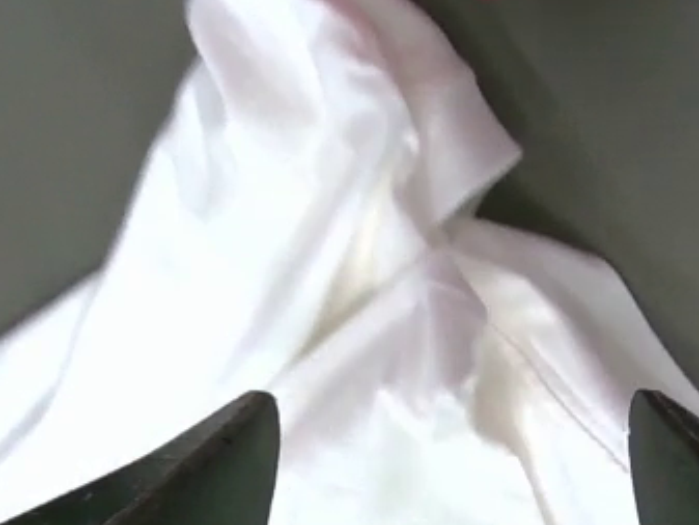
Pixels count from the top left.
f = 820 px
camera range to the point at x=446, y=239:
20.5 cm.
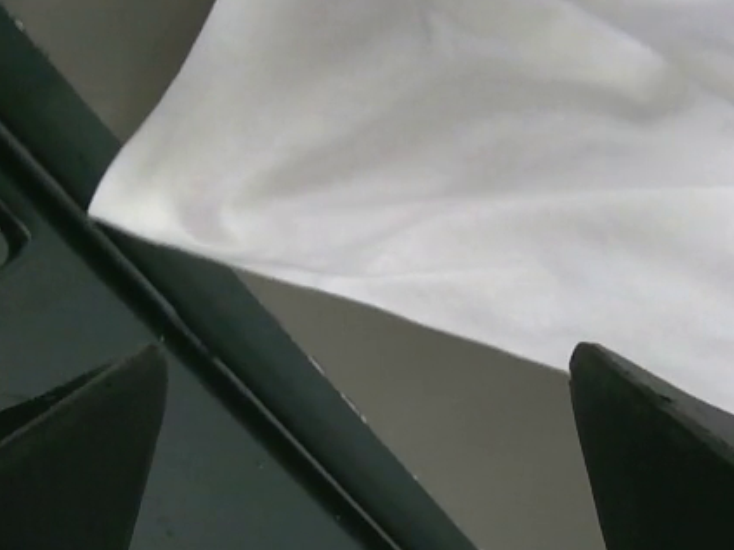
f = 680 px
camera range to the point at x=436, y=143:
19.4 cm.
